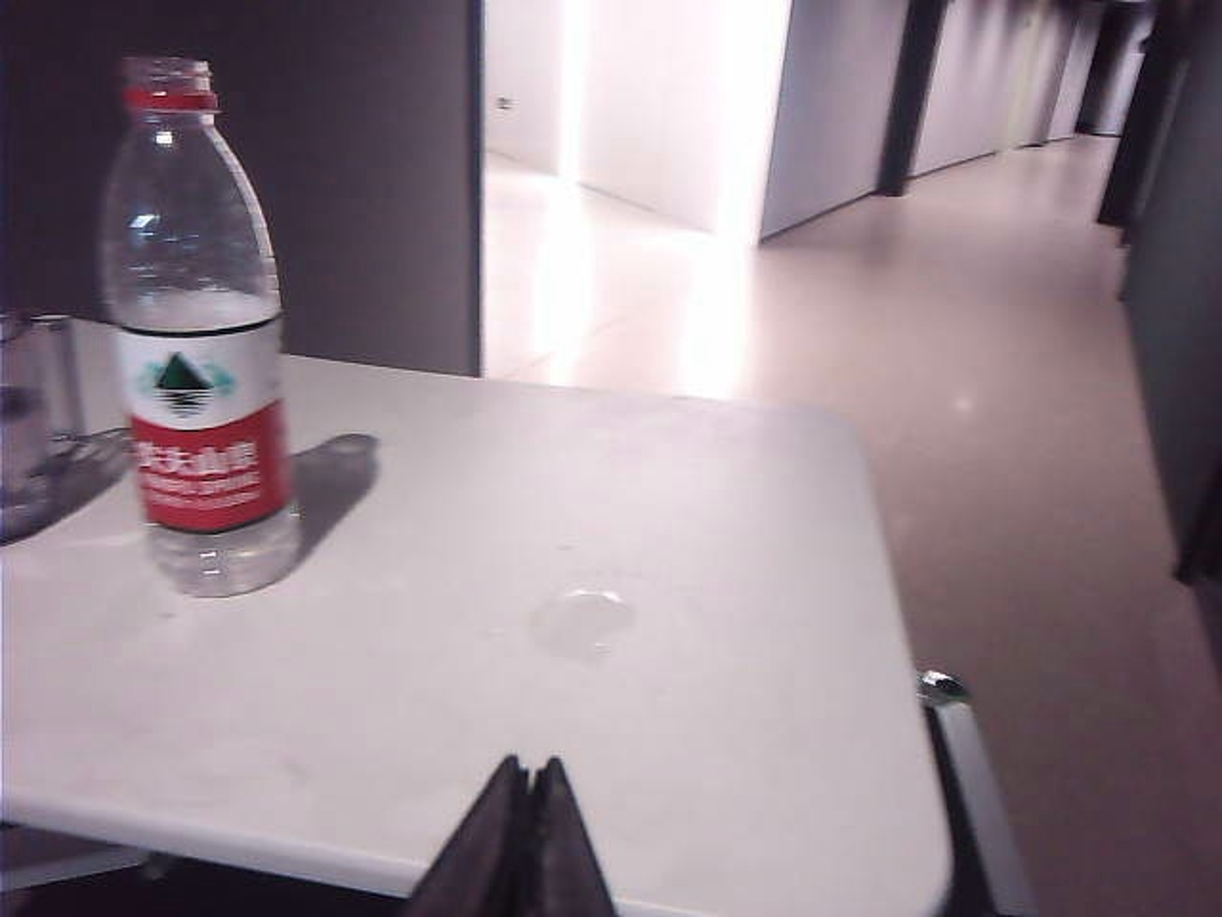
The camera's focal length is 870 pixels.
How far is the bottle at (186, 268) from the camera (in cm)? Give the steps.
True size ≈ 22.6 cm
Opposite edges: (148, 58), (245, 590)
Size in the image = √((245 − 148)² + (590 − 58)²) = 541 px
Depth = focal length × true size ÷ size in the image = 870 × 22.6 ÷ 541 = 36.3 cm
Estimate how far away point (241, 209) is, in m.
0.353
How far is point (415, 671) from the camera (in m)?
0.369
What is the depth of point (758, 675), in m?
0.382
